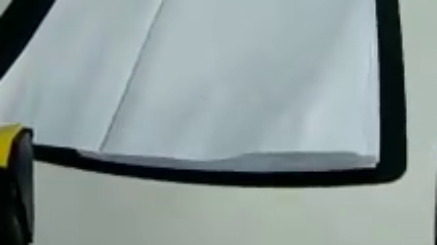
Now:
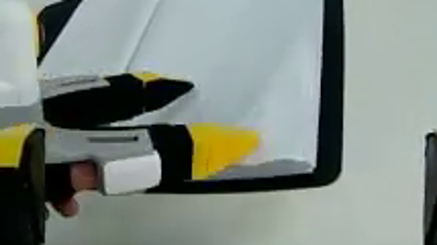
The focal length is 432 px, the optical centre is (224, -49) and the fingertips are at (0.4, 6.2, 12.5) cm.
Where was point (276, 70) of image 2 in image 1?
[326, 47]
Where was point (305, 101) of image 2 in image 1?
[363, 85]
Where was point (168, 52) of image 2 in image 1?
[195, 16]
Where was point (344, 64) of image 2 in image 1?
[401, 44]
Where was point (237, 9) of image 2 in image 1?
out of view
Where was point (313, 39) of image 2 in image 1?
[366, 14]
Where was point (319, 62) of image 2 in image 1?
[375, 41]
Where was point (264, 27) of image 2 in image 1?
out of view
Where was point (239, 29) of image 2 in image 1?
out of view
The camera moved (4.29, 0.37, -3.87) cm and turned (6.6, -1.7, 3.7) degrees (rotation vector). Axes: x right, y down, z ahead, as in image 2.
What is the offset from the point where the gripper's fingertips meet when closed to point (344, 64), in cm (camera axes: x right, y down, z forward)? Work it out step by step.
In image 1: (401, 44)
Lens distortion: too large to triangulate
Depth by eye ≈ 28.6 cm
Right of the camera ≈ 8.3 cm
Down from the camera ≈ 7.9 cm
Offset = (right, down, depth) - fingertips = (8.3, 7.9, 28.6) - (0.4, 6.2, 12.5) = (7.9, 1.7, 16.1) cm
Is that point where the fingertips would close? no
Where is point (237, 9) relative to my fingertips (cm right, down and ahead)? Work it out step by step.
In image 1: out of view, so can't triangulate
Depth by eye ≈ 39.2 cm
Right of the camera = (x - centre x) · depth / focal length = (237 - 224) · 39.2 / 432 = 1.2 cm
Down from the camera = (y - centre y) · depth / focal length = (9 - (-49)) · 39.2 / 432 = 5.3 cm
Offset = (right, down, depth) - fingertips = (1.2, 5.3, 39.2) - (0.4, 6.2, 12.5) = (0.8, -0.9, 26.7) cm
Is that point where the fingertips would close? no
